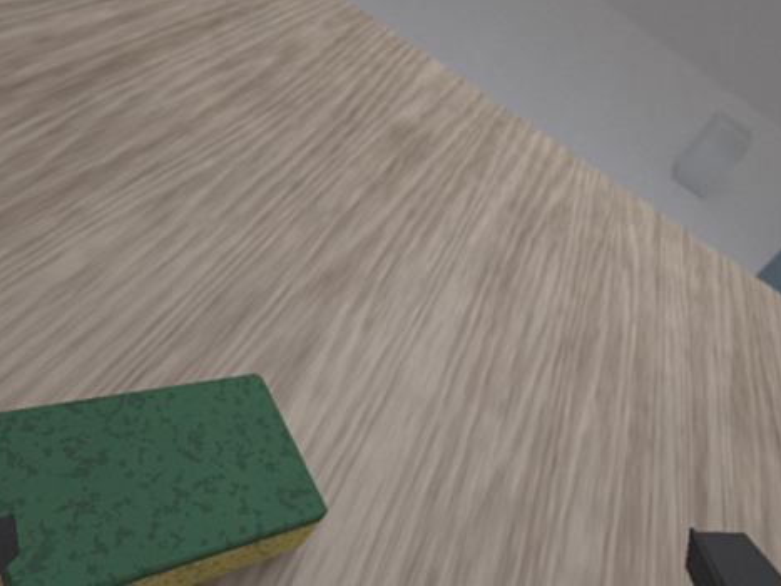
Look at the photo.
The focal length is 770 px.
Question: Given the wrist camera frame, should the end effector be moved up or down to point directly at the spot at (66, 124)?
[1] down
[2] up
Answer: [2]

Question: What distance is the sponge from the robot's fingertips?
[1] 0.36 metres
[2] 0.18 metres
Answer: [2]

Question: Lateral offset direction of the spot at (7, 273) relative to the TCP: left or right?
[1] right
[2] left
Answer: [2]

